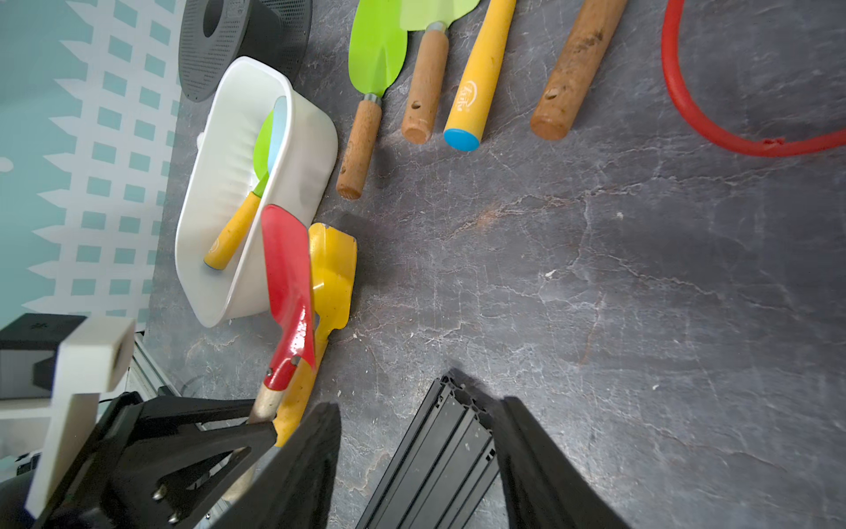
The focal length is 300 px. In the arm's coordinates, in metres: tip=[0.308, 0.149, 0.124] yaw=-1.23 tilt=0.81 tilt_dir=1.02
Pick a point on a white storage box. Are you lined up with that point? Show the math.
White storage box: at (218, 191)
Spot straight below the gripper: (517, 362)
Gap right in the picture ≈ -0.346 m
Gap up in the picture ≈ 0.157 m
Picture right, in the arm's axes = (cos(yaw), sin(yaw)) = (cos(-1.23), sin(-1.23)) = (0.334, -0.942)
Picture up, in the arm's axes = (-sin(yaw), cos(yaw)) = (0.942, 0.334)
Move = gap right × picture right + gap up × picture up = -0.346 × (0.334, -0.942) + 0.157 × (0.942, 0.334) = (0.032, 0.378) m
New position = tip + move = (0.308, 0.149) + (0.032, 0.378) = (0.340, 0.527) m
Distance to move = √(0.032² + 0.378²) = 0.379 m
Lined up (within 0.02 m)? 0.379 ≥ 0.02, so no
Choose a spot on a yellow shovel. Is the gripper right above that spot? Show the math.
Yellow shovel: at (333, 248)
Spot straight below the gripper: (517, 362)
Gap right in the picture ≈ -0.144 m
Gap up in the picture ≈ 0.076 m
Picture right, in the arm's axes = (cos(yaw), sin(yaw)) = (cos(-1.23), sin(-1.23)) = (0.334, -0.942)
Picture up, in the arm's axes = (-sin(yaw), cos(yaw)) = (0.942, 0.334)
Move = gap right × picture right + gap up × picture up = -0.144 × (0.334, -0.942) + 0.076 × (0.942, 0.334) = (0.023, 0.161) m
New position = tip + move = (0.308, 0.149) + (0.023, 0.161) = (0.331, 0.310) m
Distance to move = √(0.023² + 0.161²) = 0.163 m
Lined up (within 0.02 m)? 0.163 ≥ 0.02, so no
